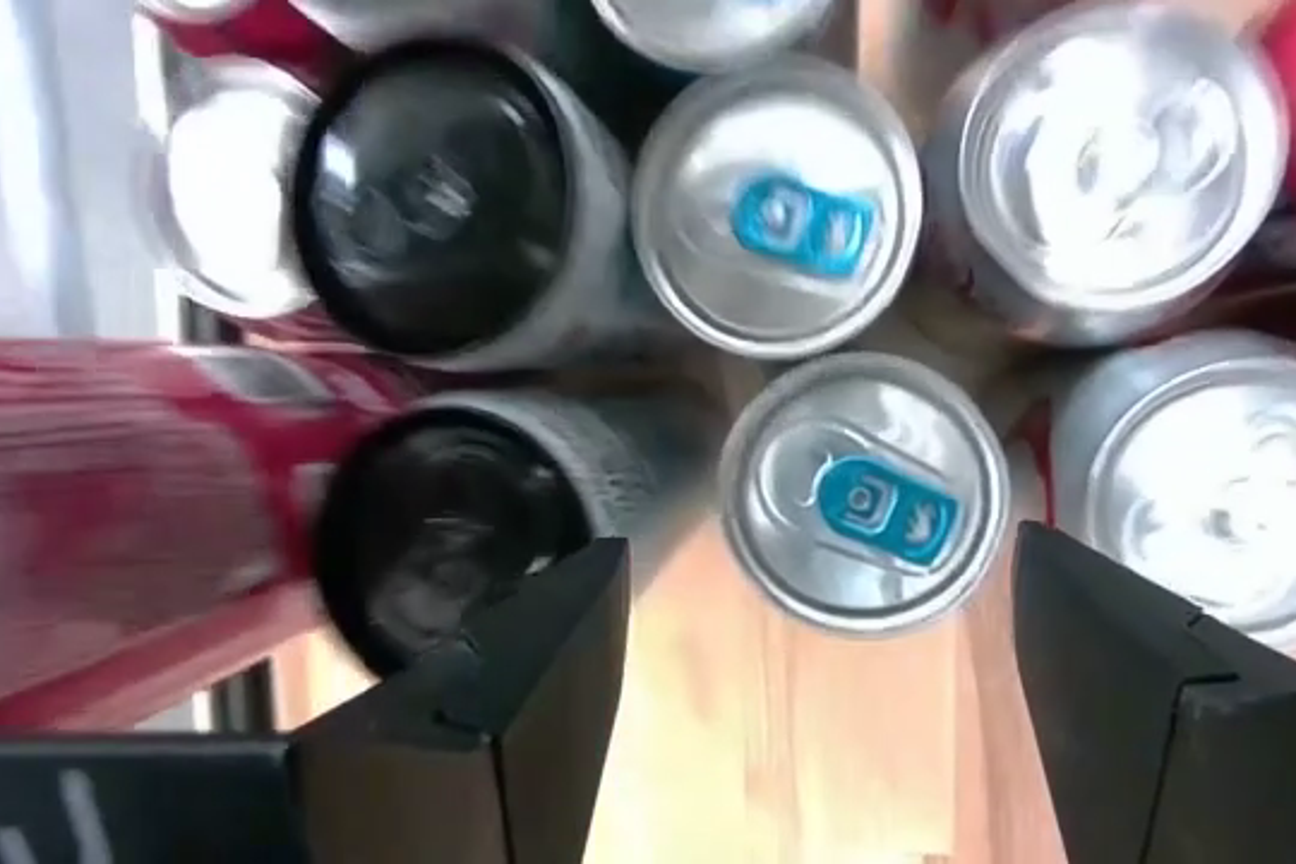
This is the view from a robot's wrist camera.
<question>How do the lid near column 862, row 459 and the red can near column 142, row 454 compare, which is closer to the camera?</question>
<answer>the red can</answer>
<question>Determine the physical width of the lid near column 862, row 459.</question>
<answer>0.049 meters</answer>
